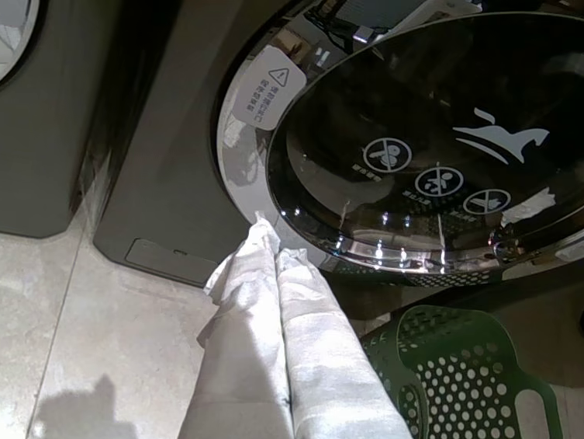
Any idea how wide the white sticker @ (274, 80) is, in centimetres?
5.6
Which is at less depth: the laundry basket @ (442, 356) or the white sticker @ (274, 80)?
white sticker
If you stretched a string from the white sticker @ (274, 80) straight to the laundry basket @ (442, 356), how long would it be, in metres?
0.765
